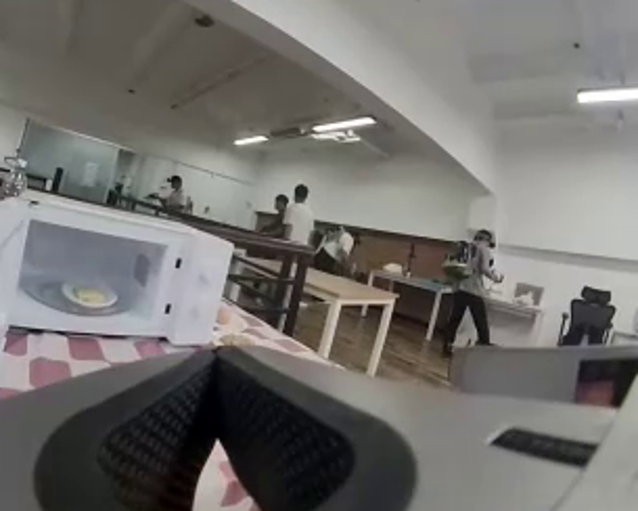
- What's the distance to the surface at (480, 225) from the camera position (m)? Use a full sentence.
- The surface at (480, 225) appears at a camera distance of 4.66 metres.
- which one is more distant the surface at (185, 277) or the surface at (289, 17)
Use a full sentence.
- Comparing the surface at (289, 17) and the surface at (185, 277), the more distant object is the surface at (289, 17).
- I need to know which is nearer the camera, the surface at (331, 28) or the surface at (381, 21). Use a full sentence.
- Of the surface at (331, 28) and the surface at (381, 21), the camera is closer to the surface at (331, 28).
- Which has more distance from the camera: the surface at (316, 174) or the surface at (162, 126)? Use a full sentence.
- Of the surface at (162, 126) and the surface at (316, 174), the one sitting further away is the surface at (316, 174).
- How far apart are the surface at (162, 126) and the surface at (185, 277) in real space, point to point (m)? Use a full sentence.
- The surface at (185, 277) lies at a distance from the surface at (162, 126) of about 4.76 metres.
